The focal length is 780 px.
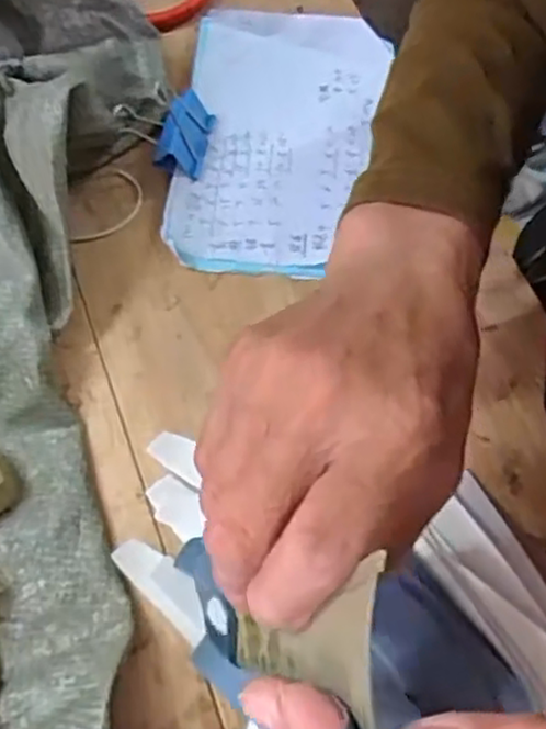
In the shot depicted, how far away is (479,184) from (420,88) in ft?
0.19

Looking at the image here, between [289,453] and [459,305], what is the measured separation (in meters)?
0.08

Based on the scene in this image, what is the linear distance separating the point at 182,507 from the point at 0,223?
0.17m

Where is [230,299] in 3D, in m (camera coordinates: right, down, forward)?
(-0.024, -0.037, 0.439)

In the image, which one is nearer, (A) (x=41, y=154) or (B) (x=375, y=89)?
(A) (x=41, y=154)

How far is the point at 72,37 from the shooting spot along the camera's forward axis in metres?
0.49

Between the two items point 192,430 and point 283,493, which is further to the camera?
point 192,430

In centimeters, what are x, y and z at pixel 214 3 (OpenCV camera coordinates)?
(-4.1, -25.2, 52.9)

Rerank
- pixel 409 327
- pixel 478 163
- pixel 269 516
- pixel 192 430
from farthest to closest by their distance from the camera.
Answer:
pixel 192 430, pixel 478 163, pixel 409 327, pixel 269 516

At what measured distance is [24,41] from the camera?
0.49m

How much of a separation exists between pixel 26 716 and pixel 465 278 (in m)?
0.26

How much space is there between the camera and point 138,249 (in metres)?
0.45

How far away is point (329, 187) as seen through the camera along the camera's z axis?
47.0 cm

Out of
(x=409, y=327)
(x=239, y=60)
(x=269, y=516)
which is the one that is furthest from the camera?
(x=239, y=60)

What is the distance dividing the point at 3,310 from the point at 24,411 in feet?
0.17

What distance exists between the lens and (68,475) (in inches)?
15.49

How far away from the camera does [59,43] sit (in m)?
0.50

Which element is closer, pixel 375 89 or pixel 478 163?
pixel 478 163

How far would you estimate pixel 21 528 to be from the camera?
0.39 metres

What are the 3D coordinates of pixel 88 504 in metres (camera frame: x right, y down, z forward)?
(-0.089, 0.066, 0.390)

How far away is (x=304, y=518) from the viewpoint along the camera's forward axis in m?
0.19

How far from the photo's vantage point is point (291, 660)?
0.708 feet

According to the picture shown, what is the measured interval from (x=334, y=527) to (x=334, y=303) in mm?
79
